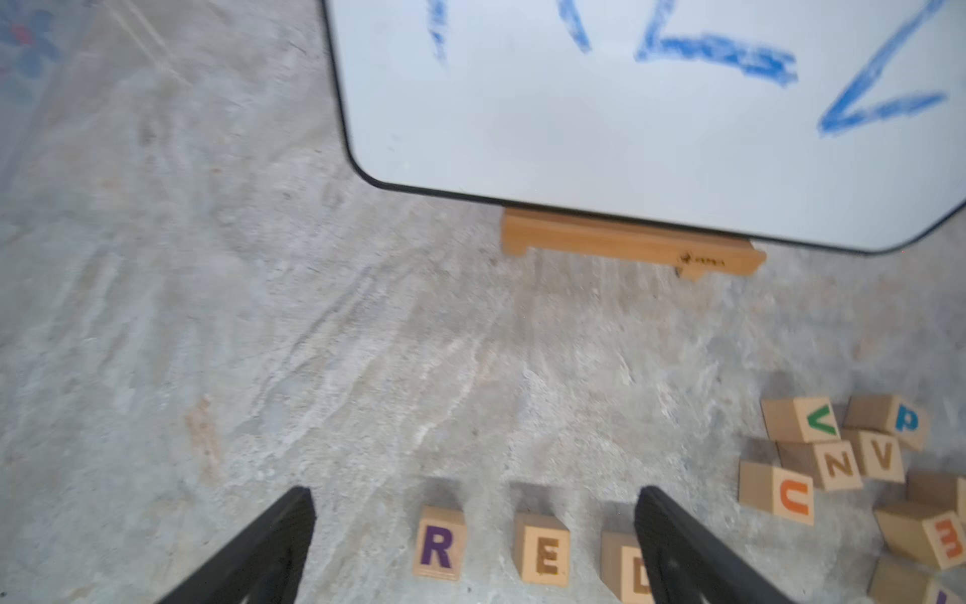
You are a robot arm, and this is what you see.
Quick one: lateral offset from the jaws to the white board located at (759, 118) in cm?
16.6 cm to the right

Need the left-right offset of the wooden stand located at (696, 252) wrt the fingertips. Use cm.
16.0 cm to the right

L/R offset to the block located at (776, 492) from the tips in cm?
20.8 cm to the right

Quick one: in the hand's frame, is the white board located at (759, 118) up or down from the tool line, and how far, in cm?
9.2 cm up

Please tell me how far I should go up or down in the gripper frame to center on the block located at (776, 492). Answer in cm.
12.3 cm down

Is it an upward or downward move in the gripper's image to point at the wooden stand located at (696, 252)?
up

